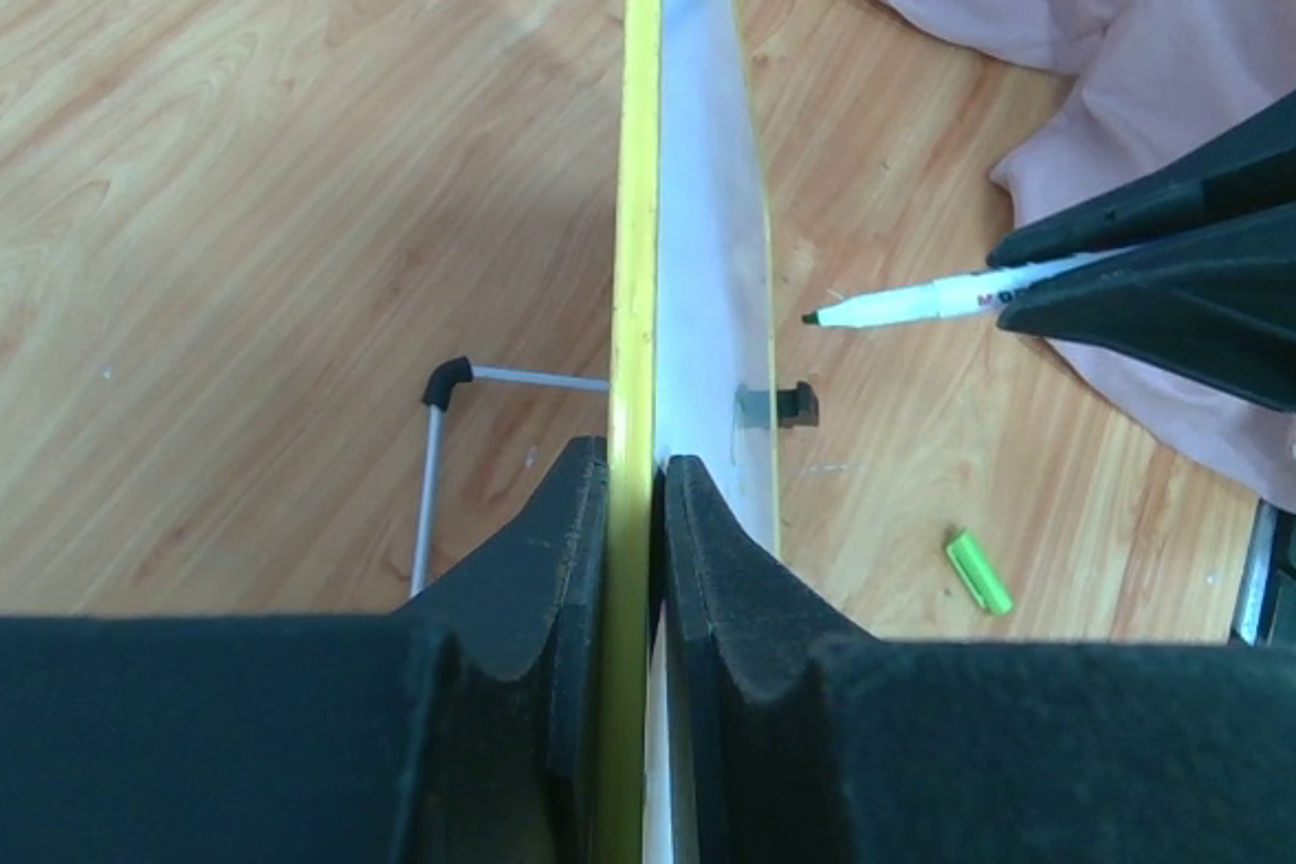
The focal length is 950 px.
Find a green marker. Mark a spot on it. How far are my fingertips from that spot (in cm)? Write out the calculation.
Where the fingertips would meet: pixel (634, 466), depth: about 14.9 cm
Green marker: pixel (982, 581), depth: about 43.7 cm
Forward = object depth - fingertip depth = 43.7 - 14.9 = 28.8 cm
Right of the fingertips: about 15.9 cm
Down from the fingertips: about 8.9 cm
Distance = sqrt(forward^2 + right^2 + down^2) = sqrt(28.8^2 + 15.9^2 + 8.9^2) = 34.1 cm
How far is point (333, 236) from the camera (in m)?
0.398
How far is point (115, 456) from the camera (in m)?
0.342
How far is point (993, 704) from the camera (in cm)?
3.3
